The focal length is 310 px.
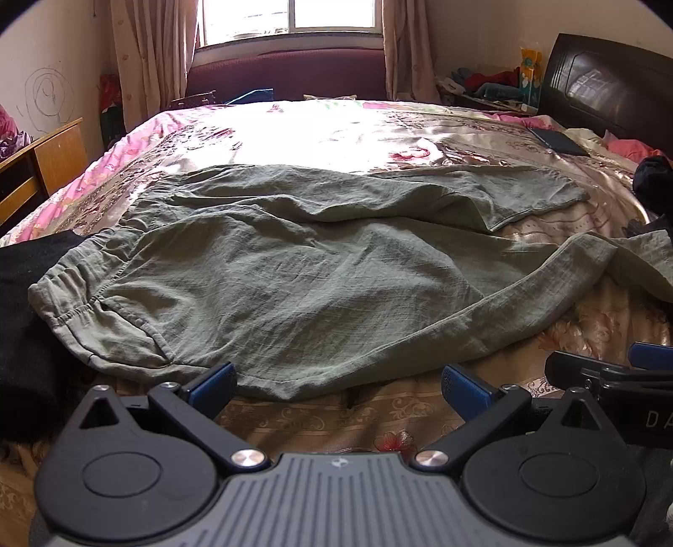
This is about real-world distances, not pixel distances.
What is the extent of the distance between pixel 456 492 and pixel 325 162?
1.635ft

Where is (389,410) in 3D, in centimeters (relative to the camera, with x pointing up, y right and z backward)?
(-7.1, 3.1, -17.9)

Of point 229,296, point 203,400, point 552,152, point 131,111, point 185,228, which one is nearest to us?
point 203,400

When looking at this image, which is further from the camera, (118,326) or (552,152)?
(552,152)

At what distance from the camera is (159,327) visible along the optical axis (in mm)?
197

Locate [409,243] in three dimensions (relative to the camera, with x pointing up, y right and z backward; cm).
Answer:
(4.3, 6.2, -27.2)

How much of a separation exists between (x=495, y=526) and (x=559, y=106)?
1.704 metres

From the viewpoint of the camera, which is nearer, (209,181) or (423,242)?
(423,242)

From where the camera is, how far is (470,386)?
107mm

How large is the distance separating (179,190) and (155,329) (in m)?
0.246

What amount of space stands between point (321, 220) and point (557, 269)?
23.7 cm

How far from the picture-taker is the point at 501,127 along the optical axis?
0.796m

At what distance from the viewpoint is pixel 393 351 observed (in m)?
0.186

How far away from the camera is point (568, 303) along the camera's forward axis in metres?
0.222

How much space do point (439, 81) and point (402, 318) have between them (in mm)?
2109

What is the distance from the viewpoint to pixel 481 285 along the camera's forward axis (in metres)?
0.249

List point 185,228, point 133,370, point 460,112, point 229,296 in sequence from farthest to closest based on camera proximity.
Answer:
1. point 460,112
2. point 185,228
3. point 229,296
4. point 133,370

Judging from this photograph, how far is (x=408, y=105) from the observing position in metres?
0.992

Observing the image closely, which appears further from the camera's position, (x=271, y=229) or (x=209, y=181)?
(x=209, y=181)

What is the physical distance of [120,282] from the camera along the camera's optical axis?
0.759ft

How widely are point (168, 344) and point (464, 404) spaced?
179 mm

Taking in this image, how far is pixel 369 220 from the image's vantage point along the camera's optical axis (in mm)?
311

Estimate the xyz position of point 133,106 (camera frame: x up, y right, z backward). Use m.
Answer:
(1.263, -1.395, -1.517)
